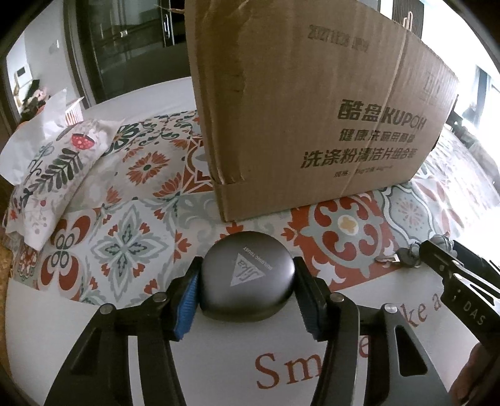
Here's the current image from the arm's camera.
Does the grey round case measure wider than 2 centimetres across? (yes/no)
yes

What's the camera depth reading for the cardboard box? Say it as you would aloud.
eight centimetres

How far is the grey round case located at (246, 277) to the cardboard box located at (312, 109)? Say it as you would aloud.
nine centimetres

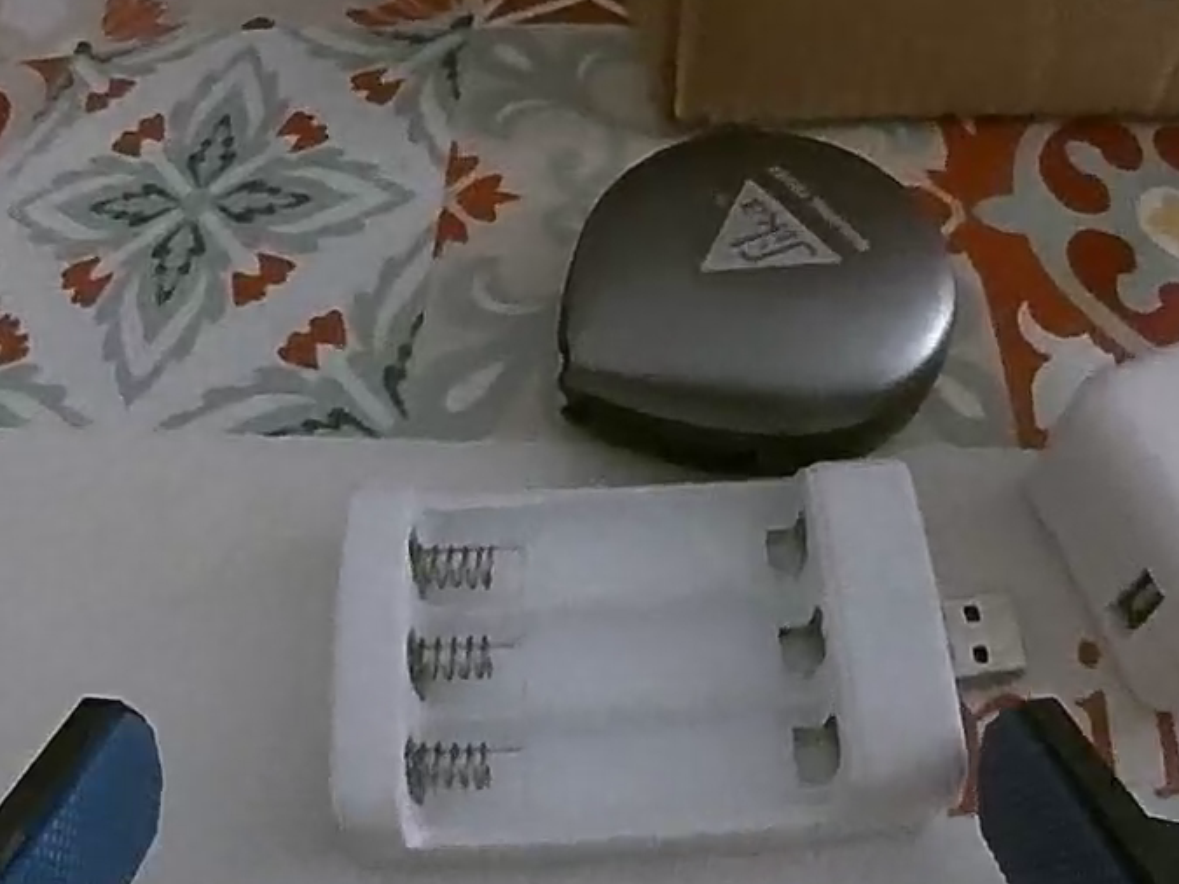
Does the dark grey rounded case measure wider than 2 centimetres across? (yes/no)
yes

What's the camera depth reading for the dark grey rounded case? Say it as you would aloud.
fourteen centimetres

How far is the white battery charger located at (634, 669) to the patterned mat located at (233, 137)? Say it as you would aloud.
thirteen centimetres

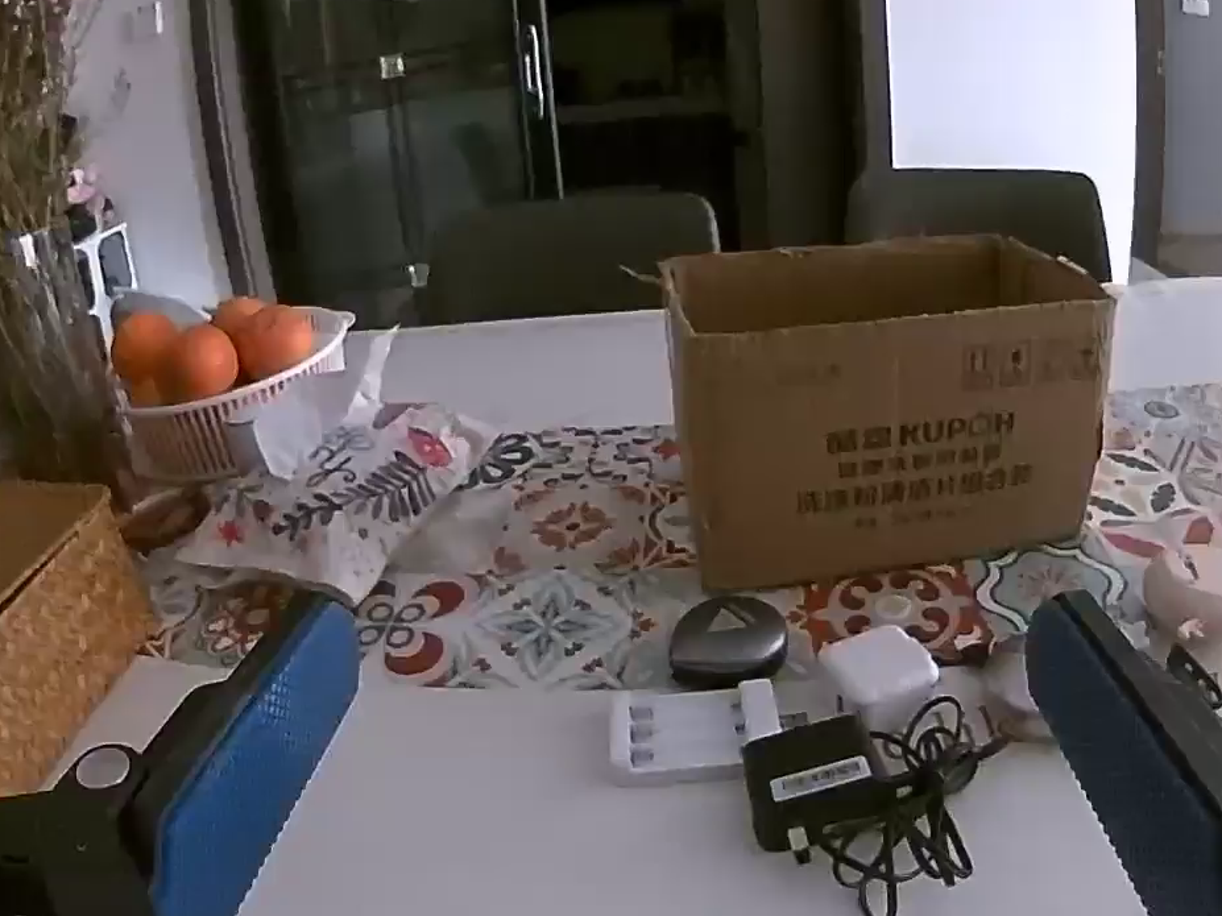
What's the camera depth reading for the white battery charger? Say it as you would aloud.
thirty-three centimetres

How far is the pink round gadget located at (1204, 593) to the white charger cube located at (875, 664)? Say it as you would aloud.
seventeen centimetres

